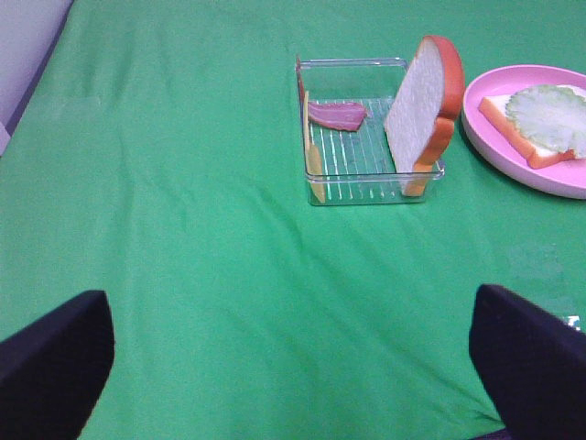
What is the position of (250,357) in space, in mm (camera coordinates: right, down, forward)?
(-33, 126, 362)

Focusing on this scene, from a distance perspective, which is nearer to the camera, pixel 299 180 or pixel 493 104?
pixel 299 180

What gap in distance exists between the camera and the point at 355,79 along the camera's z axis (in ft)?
1.921

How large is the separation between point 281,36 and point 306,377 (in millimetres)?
492

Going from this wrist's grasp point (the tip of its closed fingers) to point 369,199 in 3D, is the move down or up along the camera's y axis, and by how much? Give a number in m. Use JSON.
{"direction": "up", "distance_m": 0.032}

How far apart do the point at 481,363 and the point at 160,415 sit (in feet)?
0.938

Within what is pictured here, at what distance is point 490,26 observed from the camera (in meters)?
0.690

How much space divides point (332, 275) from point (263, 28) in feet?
1.404

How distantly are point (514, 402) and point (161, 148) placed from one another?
0.468 meters

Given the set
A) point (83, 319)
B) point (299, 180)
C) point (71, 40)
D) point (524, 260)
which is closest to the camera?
point (83, 319)

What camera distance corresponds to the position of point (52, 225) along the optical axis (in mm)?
443

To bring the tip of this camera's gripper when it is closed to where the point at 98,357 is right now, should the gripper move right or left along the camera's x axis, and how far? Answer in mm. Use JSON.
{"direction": "left", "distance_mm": 47}

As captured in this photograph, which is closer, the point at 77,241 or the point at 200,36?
the point at 77,241

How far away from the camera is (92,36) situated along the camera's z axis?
0.657 metres

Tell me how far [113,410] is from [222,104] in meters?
0.361

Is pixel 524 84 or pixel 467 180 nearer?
pixel 467 180

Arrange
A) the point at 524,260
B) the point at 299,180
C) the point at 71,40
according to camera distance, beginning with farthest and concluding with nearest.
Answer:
the point at 71,40, the point at 299,180, the point at 524,260

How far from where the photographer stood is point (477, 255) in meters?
0.428

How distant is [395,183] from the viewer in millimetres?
451

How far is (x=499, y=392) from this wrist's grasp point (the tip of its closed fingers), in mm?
53

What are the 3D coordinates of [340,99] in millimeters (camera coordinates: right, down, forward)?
(62, -127, 571)

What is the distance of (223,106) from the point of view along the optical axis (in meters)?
0.562

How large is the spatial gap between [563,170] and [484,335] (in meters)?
0.451

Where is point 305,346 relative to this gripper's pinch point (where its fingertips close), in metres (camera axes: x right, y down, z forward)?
(0.012, 0.087, 0.249)

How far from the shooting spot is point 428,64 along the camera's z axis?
41.6 cm

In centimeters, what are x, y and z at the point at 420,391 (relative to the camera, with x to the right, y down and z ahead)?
(9.9, 14.6, 34.8)

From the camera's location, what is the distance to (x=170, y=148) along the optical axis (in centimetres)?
51.3
